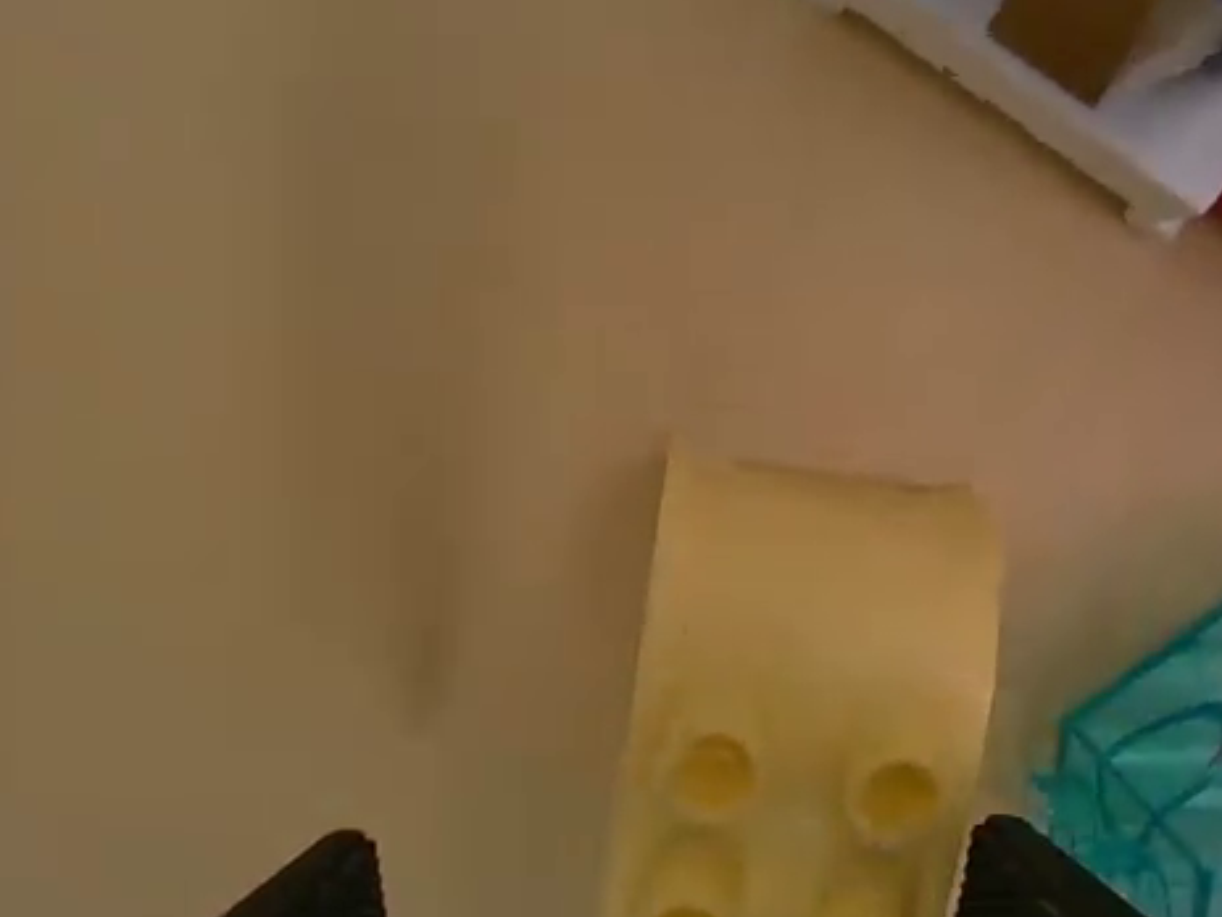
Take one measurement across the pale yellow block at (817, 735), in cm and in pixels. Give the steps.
Physical size ≈ 3.3 cm
Edges: (632, 707), (978, 761)
Size in the image = √((978 − 632)² + (761 − 707)²) = 350 px
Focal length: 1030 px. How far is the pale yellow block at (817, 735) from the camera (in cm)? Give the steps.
Depth = focal length × physical size / size in the image = 1030 × 3.3 / 350 = 9.7 cm
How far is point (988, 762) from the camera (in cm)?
11.5
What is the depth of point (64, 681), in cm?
11.7
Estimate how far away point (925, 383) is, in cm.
10.8
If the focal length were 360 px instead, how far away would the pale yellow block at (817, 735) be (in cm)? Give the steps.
Depth = focal length × physical size / size in the image = 360 × 3.3 / 350 = 3.4 cm
